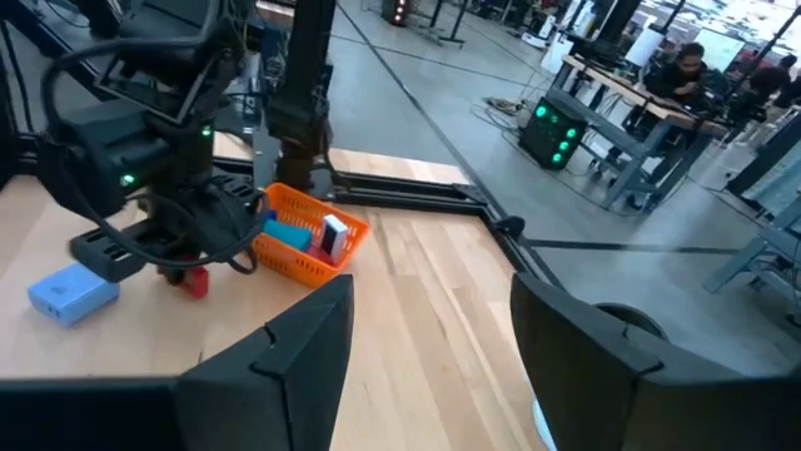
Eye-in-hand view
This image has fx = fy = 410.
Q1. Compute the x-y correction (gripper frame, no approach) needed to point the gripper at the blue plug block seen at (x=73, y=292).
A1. left: 31.9cm, down: 14.1cm

